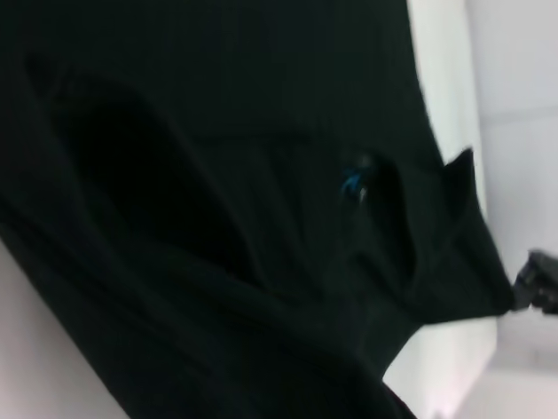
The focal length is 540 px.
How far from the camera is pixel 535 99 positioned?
0.858 meters

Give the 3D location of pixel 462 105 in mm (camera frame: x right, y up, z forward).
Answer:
(251, 143, 750)

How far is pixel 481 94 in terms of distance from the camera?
88.9 centimetres

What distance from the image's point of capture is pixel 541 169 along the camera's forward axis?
862 mm

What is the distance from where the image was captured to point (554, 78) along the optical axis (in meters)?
0.843

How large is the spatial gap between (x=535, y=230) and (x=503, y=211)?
5.5 cm

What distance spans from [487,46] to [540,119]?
14.5cm

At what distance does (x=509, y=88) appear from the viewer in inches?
34.42

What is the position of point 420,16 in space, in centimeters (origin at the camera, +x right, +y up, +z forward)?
(15.0, 20.6, 58.4)

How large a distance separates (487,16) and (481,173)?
10.02 inches

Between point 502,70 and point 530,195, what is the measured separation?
20.5 cm

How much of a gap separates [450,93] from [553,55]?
0.278 meters

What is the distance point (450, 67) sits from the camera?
696 mm

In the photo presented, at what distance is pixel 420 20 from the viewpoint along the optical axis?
1.925ft

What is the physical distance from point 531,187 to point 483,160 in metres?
0.084

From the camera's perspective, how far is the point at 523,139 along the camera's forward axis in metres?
0.870

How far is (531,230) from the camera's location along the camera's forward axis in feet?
2.868

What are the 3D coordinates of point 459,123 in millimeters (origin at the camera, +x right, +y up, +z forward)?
(237, 113, 718)
